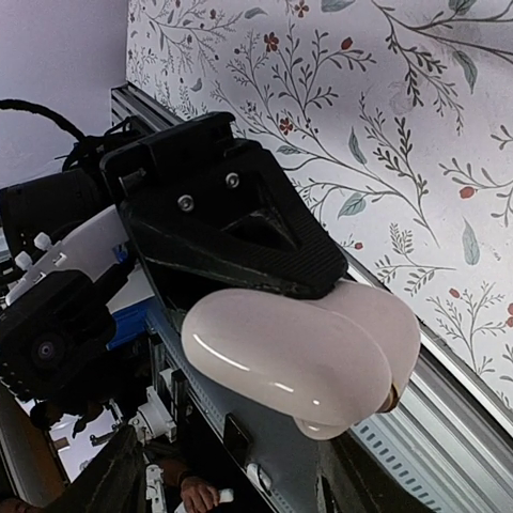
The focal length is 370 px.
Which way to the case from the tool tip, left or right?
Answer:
From what I can see, right.
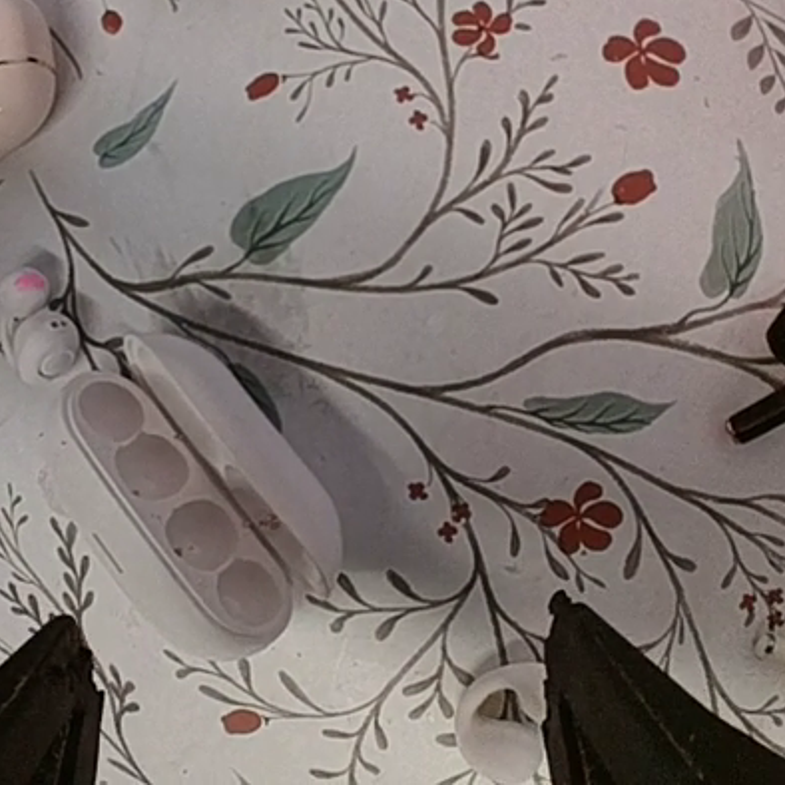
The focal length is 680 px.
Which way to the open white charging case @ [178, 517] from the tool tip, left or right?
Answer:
From what I can see, left.
